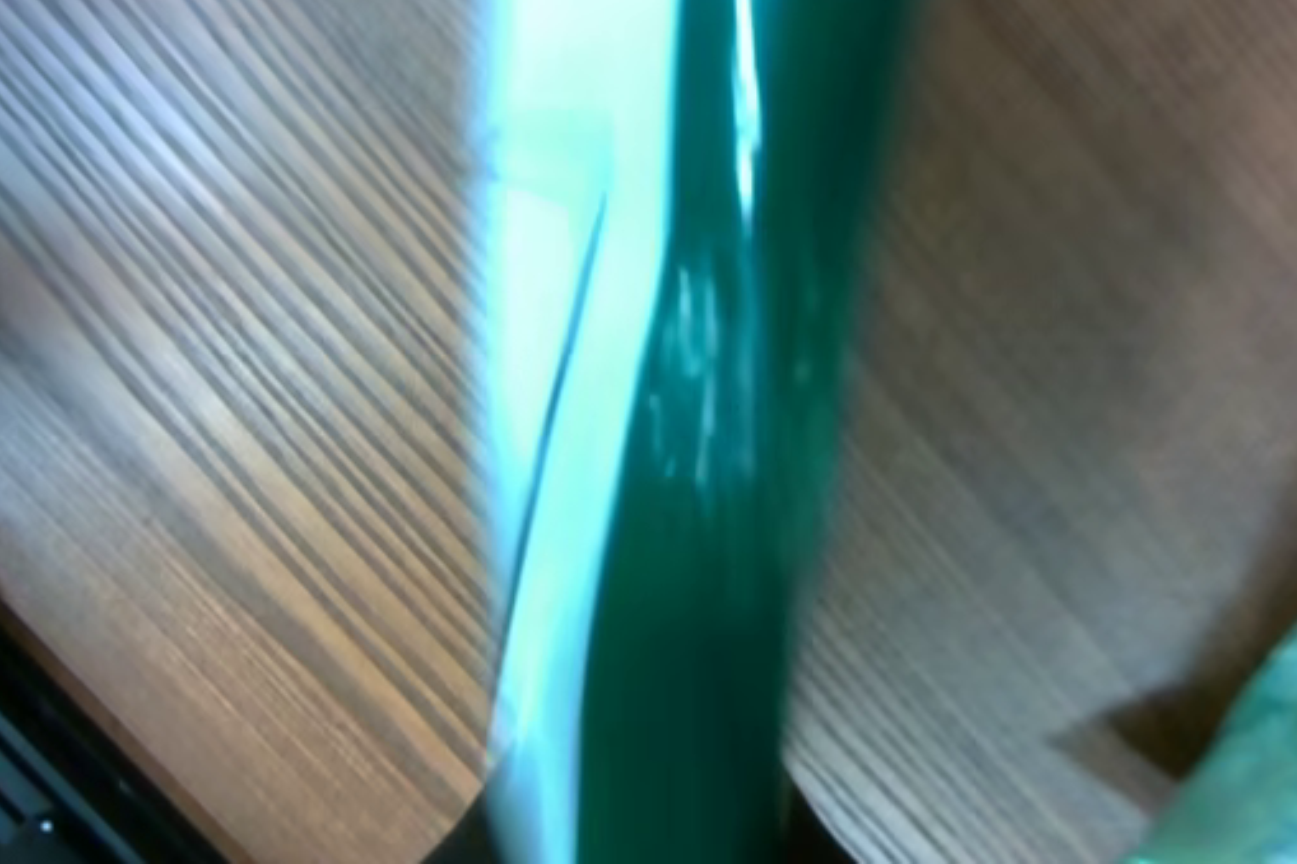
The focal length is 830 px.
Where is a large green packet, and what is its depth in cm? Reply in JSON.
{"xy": [658, 592], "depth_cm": 21.9}
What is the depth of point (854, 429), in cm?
19.6
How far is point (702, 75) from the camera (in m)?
0.18
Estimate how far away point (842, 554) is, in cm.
20.5
